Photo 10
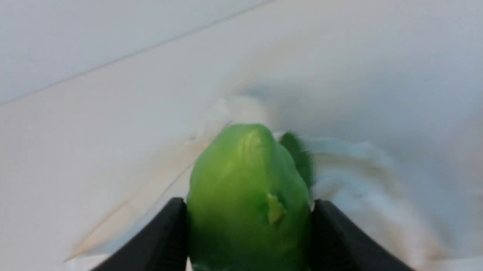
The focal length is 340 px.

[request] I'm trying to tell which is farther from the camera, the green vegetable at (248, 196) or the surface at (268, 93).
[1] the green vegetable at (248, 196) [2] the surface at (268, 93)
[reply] 2
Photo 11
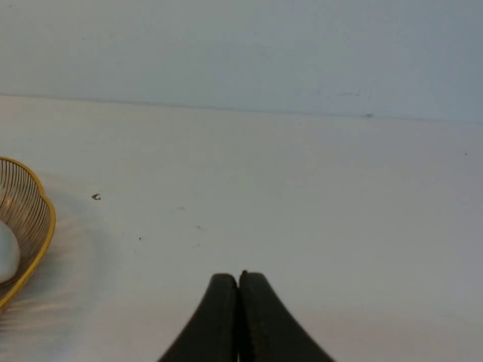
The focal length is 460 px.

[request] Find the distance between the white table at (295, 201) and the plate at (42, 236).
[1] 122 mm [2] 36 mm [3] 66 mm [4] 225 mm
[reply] 4
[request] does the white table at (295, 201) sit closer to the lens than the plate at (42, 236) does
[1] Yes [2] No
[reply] 2
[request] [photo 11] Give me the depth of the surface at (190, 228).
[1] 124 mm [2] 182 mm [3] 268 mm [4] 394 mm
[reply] 4
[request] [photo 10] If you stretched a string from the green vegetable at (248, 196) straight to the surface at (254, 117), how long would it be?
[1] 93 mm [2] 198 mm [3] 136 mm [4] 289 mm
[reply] 4
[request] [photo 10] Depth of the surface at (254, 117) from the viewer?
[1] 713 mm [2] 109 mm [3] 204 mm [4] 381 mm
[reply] 4
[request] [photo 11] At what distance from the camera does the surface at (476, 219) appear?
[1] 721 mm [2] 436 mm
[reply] 2
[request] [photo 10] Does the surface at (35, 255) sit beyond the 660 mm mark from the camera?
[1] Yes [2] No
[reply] 2
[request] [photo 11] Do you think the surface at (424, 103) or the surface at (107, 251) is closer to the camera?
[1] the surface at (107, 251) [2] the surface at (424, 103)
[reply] 1
